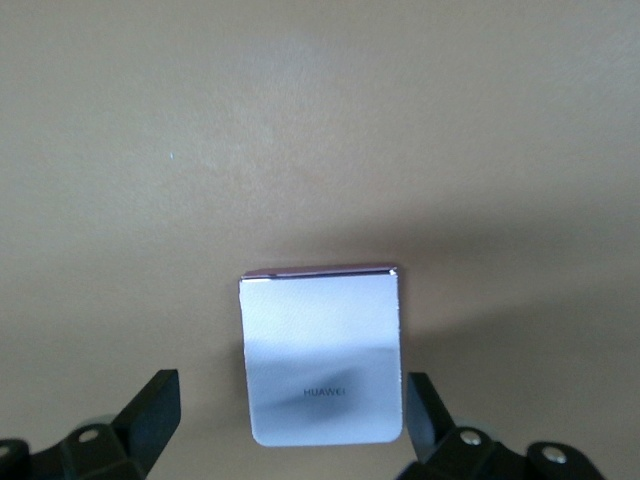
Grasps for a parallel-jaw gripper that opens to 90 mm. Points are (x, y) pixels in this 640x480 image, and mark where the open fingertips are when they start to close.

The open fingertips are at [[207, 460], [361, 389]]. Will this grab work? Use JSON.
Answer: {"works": false, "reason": "finger_hits_object"}

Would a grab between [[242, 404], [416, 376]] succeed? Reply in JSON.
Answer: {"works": true}

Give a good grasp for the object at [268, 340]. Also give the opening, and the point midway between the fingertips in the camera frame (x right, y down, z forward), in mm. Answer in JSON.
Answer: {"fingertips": [[235, 352], [417, 347]], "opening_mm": 90, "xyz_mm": [1, 54, 190]}

